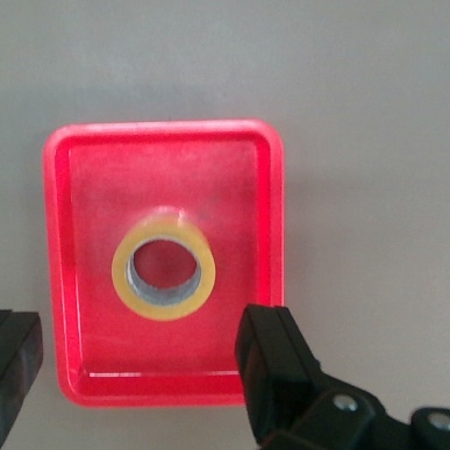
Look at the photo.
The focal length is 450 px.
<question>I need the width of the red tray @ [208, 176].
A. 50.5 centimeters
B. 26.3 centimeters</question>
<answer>B</answer>
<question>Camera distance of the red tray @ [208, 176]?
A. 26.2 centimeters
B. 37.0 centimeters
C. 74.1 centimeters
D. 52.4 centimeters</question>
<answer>D</answer>
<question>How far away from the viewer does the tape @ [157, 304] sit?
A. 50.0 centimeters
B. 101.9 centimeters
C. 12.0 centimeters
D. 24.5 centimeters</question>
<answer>A</answer>
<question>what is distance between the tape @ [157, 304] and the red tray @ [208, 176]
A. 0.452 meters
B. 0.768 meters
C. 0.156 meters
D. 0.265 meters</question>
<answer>C</answer>
